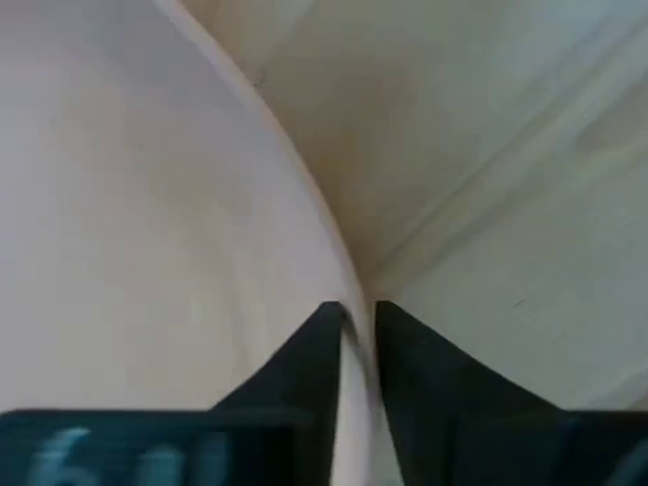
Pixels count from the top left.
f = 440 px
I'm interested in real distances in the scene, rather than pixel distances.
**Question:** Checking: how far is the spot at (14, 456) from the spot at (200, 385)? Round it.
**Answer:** about 4 in

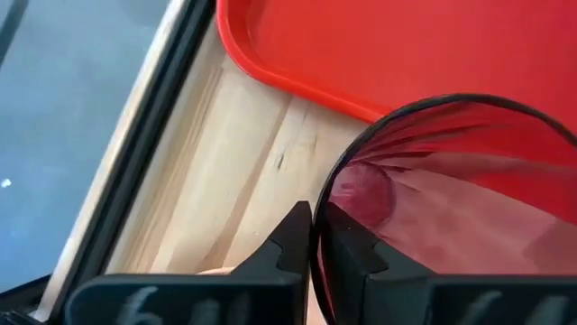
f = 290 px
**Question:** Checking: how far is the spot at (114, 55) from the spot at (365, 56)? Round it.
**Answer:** about 50 in

